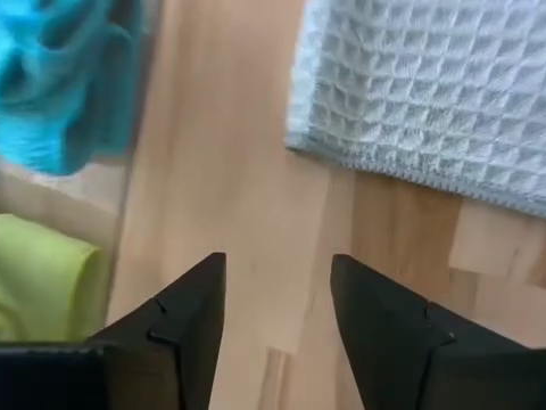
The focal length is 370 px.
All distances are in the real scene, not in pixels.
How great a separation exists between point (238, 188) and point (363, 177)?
0.05 meters

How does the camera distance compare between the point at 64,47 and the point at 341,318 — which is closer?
the point at 341,318

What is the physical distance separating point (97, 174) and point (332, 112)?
0.11 m

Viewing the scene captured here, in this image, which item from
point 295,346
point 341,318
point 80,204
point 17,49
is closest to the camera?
point 341,318

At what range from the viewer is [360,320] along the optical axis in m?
0.08

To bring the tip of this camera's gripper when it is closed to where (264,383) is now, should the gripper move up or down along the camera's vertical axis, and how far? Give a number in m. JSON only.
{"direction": "down", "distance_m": 0.053}

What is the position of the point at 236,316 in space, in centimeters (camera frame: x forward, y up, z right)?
(15.2, -4.6, -1.6)

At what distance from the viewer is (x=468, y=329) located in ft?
0.21

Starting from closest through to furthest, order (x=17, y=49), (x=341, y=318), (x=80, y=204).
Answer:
(x=341, y=318) → (x=17, y=49) → (x=80, y=204)

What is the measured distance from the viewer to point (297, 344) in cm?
14.6

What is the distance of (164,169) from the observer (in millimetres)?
155

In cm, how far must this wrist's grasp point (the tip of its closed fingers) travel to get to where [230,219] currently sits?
4.7

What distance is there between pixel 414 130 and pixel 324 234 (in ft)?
0.15

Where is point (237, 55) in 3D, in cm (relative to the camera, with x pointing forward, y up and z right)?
(14.2, 5.8, -1.4)

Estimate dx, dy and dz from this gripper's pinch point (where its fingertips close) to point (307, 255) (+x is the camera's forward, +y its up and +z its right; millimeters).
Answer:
(31, 1, 9)

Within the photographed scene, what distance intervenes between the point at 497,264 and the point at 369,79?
75 millimetres

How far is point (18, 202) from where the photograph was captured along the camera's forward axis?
0.18m

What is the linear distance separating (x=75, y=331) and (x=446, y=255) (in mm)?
152

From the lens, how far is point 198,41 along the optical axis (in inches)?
5.74

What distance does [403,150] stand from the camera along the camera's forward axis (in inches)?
5.06

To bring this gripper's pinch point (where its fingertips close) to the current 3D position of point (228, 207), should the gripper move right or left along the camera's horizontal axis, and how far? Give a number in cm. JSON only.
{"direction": "left", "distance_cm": 2.2}

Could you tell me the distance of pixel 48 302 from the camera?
0.15 m

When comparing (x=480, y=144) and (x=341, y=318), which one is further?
(x=480, y=144)

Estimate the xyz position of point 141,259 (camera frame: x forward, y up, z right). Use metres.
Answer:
(0.162, -0.024, -0.059)

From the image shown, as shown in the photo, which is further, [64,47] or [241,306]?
[241,306]

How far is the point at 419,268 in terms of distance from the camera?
5.15 inches

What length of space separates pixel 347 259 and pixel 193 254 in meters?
0.08
